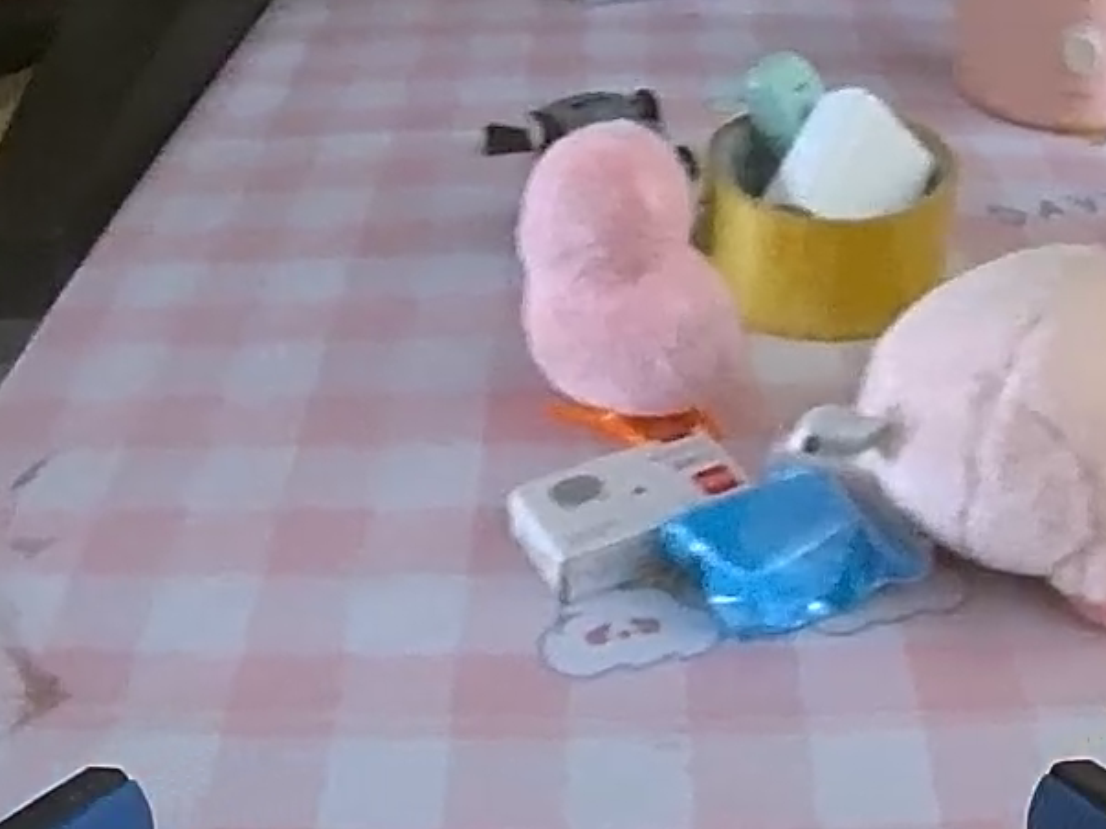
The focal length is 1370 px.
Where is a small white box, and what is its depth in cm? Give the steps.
Position in the image: (620, 508)
Edge pixels: (522, 554), (740, 471)
Size in pixels = √((740 - 522)² + (554 - 471)²) = 233 px
Real size ≈ 5.9 cm
Depth = focal length × real size / size in pixels = 1370 × 5.9 / 233 = 34.7 cm
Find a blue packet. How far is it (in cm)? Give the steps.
Position in the image: (785, 551)
Edge pixels: (694, 598), (886, 502)
Size in pixels = √((886 - 694)² + (598 - 502)²) = 215 px
Real size ≈ 5.1 cm
Depth = focal length × real size / size in pixels = 1370 × 5.1 / 215 = 32.5 cm
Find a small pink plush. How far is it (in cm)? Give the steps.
Position in the image: (620, 276)
Edge pixels: (566, 134), (662, 421)
Size in pixels = √((662 - 566)² + (421 - 134)²) = 303 px
Real size ≈ 7.8 cm
Depth = focal length × real size / size in pixels = 1370 × 7.8 / 303 = 35.3 cm
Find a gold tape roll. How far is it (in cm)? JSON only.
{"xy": [831, 239], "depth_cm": 39.8}
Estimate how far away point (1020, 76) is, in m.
0.532
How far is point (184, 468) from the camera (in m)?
0.372
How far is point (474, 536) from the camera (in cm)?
34.8
